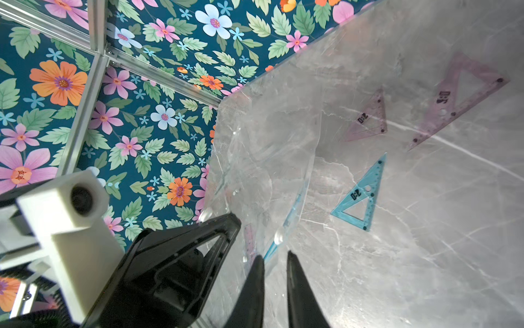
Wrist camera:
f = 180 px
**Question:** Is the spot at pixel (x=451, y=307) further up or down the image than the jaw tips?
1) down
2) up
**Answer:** 1) down

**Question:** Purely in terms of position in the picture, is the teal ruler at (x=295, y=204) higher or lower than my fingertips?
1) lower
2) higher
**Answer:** 2) higher

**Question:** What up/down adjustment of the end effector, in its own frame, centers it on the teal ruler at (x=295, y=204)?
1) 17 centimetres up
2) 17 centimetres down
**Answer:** 2) 17 centimetres down

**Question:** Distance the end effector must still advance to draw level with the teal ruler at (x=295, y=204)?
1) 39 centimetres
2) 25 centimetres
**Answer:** 2) 25 centimetres

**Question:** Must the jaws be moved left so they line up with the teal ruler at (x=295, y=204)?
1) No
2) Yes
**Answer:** 1) No

